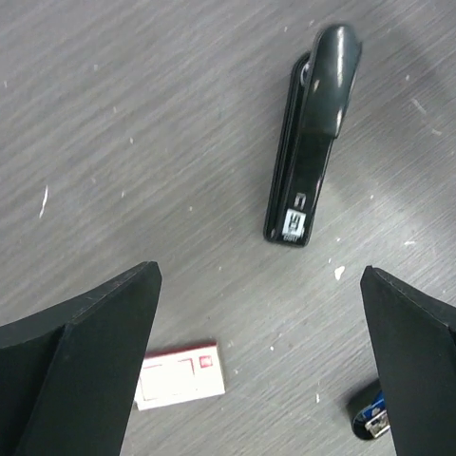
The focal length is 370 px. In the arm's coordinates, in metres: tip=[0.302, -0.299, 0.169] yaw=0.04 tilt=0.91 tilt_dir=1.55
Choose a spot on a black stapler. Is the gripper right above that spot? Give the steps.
Black stapler: pixel (323, 76)
Going straight down, the gripper lands at: (247, 254)
Gap right in the picture ~ 0.040 m
Gap up in the picture ~ 0.106 m
Picture right, in the arm's axes = (cos(yaw), sin(yaw)) = (cos(0.04), sin(0.04)) = (0.999, 0.040)
Picture up, in the arm's axes = (-sin(yaw), cos(yaw)) = (-0.040, 0.999)
Move = gap right * picture right + gap up * picture up = 0.040 * (0.999, 0.040) + 0.106 * (-0.040, 0.999) = (0.036, 0.107) m
New position = tip + move = (0.302, -0.299) + (0.036, 0.107) = (0.338, -0.192) m
Distance to move = sqrt(0.036**2 + 0.107**2) = 0.113 m
Lined up (within 0.02 m)? 0.113 >= 0.02, so no
